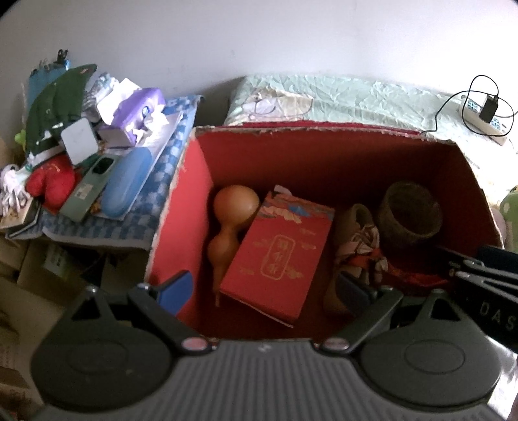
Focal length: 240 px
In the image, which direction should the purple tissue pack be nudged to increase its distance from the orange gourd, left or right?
left

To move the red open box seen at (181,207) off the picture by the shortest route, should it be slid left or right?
left

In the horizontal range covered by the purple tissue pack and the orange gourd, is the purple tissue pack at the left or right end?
left

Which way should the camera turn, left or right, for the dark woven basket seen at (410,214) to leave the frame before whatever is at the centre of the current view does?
left

